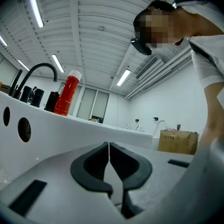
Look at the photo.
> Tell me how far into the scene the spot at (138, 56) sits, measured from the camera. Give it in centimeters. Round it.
About 182 cm
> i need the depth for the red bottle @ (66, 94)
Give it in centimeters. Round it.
About 24 cm
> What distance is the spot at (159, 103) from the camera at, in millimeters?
About 2219 mm
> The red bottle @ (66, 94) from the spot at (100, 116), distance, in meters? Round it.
About 3.94 m
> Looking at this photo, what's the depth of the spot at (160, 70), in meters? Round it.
About 1.76 m
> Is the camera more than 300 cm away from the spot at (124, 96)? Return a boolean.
True
